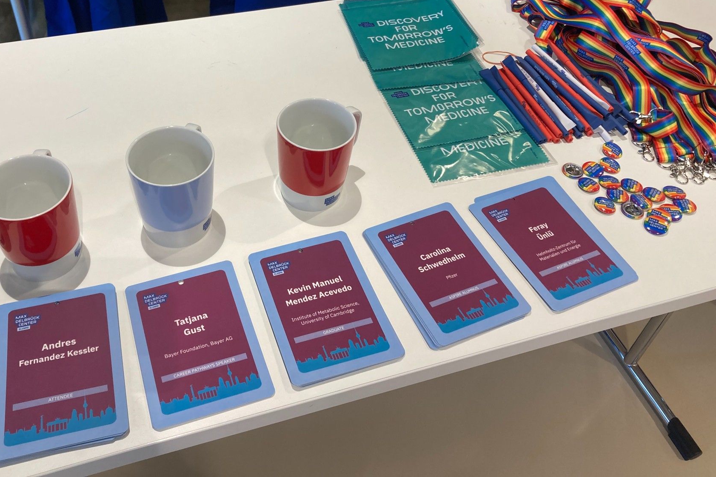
The estimate for the length of the light blue ceramic mug seen at (173, 183) is 0.107 m.
The distance from the camera to the light blue ceramic mug seen at (173, 183) comes out to 0.732 m.
From the image, the width of the light blue ceramic mug seen at (173, 183) is estimated at 0.072 m.
From the look of it, the pile of button pins seen at (630, 193) is 0.792 m from the camera.
